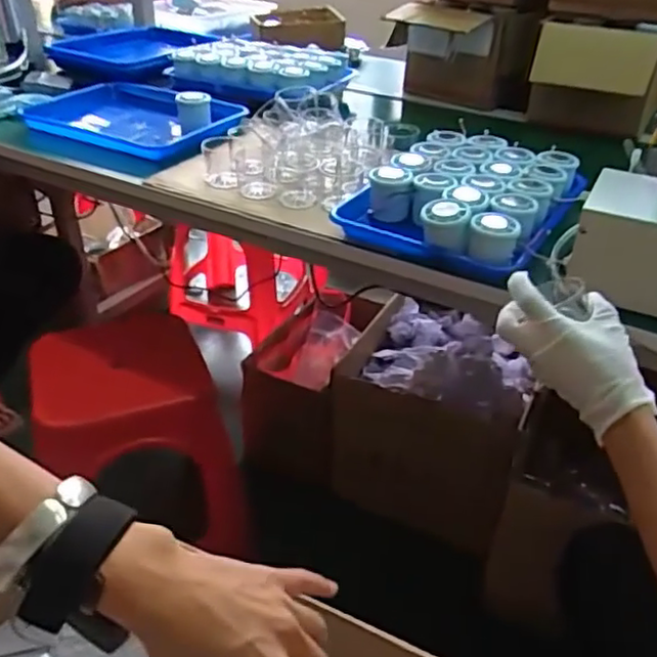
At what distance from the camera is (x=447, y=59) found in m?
1.250

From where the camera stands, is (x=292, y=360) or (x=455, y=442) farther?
(x=292, y=360)

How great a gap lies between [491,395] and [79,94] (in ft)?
3.169

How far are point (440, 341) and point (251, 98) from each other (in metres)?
0.655

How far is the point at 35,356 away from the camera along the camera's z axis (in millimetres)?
1093

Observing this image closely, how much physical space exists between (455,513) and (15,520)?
1.042 meters

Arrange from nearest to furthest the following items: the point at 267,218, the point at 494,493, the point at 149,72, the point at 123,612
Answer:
the point at 123,612
the point at 267,218
the point at 494,493
the point at 149,72

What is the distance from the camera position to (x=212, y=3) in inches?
69.78

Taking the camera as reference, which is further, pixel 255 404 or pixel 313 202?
pixel 255 404

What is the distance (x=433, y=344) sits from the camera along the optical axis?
1.452 m

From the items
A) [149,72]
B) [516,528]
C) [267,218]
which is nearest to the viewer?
[267,218]

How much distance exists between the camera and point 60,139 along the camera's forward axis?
111.6 centimetres

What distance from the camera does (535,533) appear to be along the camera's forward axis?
3.375ft

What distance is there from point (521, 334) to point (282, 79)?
83.8 cm

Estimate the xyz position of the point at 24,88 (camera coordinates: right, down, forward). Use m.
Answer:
(-0.574, -0.453, 1.271)

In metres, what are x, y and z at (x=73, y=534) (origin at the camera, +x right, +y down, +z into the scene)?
(-0.119, 0.097, 0.312)

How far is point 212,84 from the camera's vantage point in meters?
1.265

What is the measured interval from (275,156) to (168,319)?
1.358 ft

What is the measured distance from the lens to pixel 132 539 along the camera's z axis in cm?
32.9

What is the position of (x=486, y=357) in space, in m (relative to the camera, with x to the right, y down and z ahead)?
(0.310, 0.057, 1.275)

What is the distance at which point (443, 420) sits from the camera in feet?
3.881

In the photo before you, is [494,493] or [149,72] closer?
[494,493]

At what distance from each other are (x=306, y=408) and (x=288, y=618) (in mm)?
1014
